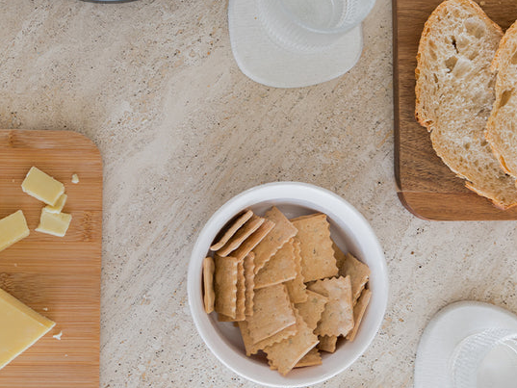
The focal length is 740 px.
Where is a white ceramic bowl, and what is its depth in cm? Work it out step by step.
Position in the image: (344, 238)
Opposite edges: (247, 378), (330, 192)
Apparent span = √((330 − 247)² + (378 − 192)²) = 204 px
Real span ≈ 14.7 cm
Distance from the camera = focal length × real span ÷ apparent span = 740 × 14.7 ÷ 204 = 53.3 cm
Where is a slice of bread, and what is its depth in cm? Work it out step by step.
Position in the image: (462, 95)
Opposite edges: (445, 1), (479, 194)
Apparent span = √((479 − 445)² + (194 − 1)²) = 196 px
Real span ≈ 14.9 cm
Distance from the camera = focal length × real span ÷ apparent span = 740 × 14.9 ÷ 196 = 56.3 cm
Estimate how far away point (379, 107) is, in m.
0.592
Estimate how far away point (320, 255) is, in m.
0.546
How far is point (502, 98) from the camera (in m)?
0.557
